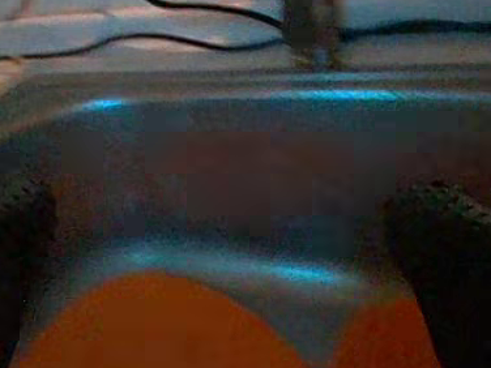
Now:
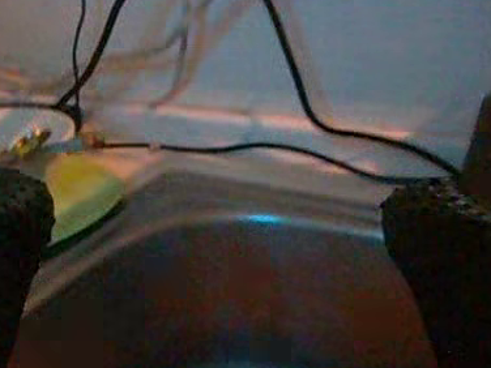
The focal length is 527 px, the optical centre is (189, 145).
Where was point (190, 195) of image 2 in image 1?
[49, 94]
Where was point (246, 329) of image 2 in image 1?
[124, 210]
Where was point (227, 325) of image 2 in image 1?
[107, 210]
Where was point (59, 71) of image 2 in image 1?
out of view
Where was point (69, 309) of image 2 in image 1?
out of view
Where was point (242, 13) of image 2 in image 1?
out of view
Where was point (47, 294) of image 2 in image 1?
out of view
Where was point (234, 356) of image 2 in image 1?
[119, 238]
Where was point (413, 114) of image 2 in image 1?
out of view
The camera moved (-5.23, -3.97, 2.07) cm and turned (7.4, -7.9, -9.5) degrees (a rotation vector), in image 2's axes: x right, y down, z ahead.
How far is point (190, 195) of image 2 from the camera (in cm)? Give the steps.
In image 1: (49, 94)
Lens distortion: small
With the camera's turn undone = (49, 94) rotated by (-7.4, 7.9, 9.5) degrees = (129, 147)
Disparity in x = 129 − 190 = -61 px
Pixels from centre = 129 − 189 = -60 px
Depth = (focal length × move right − pixels from centre × move ahead) / disparity = (527 × (-5.23) − (-60) × 2.07) / (-61) = (-2756.21 − (-124.2)) / (-61) = -2632.01 / (-61) = 43.1 cm
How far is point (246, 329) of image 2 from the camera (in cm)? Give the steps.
In image 1: (124, 210)
Lens distortion: small
With the camera's turn undone = (124, 210) rotated by (-7.4, 7.9, 9.5) degrees = (180, 274)
Disparity in x = 180 − 246 = -66 px
Pixels from centre = 180 − 189 = -9 px
Depth = (focal length × move right − pixels from centre × move ahead) / disparity = (527 × (-5.23) − (-9) × 2.07) / (-66) = (-2756.21 − (-18.63)) / (-66) = -2737.58 / (-66) = 41.5 cm
